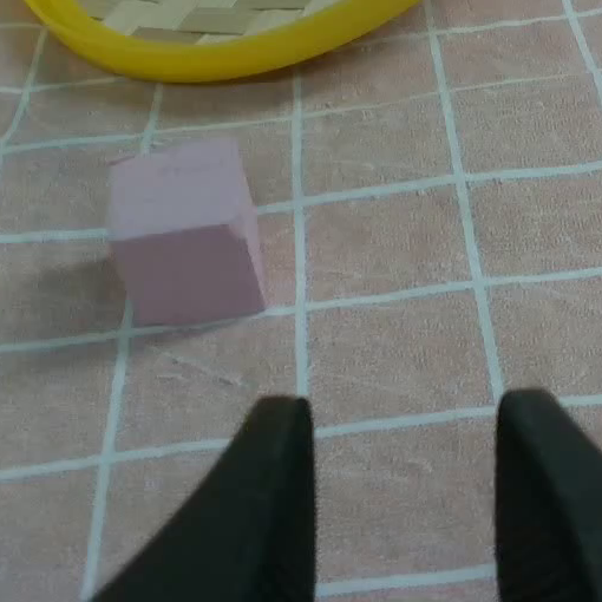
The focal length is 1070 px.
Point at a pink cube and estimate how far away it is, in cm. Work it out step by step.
Location: (183, 226)
Endpoints: (170, 148), (197, 322)
Size in pixels = √((197 - 170)² + (322 - 148)²) = 176 px
Physical size ≈ 4.7 cm
Distance from the camera = focal length · physical size / size in pixels = 1070 · 4.7 / 176 = 28.6 cm
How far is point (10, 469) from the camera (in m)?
0.26
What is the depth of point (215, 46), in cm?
35.3
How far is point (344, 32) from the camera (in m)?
0.34
